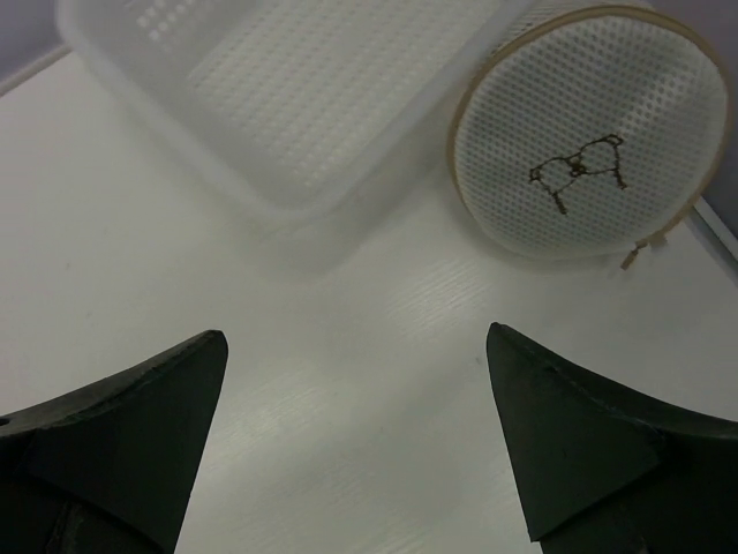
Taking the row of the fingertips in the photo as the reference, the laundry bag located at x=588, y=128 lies above it.
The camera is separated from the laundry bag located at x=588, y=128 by 27.7 cm.
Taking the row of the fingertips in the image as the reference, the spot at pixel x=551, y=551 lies below it.
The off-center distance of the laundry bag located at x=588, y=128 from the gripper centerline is 13.9 cm to the right.
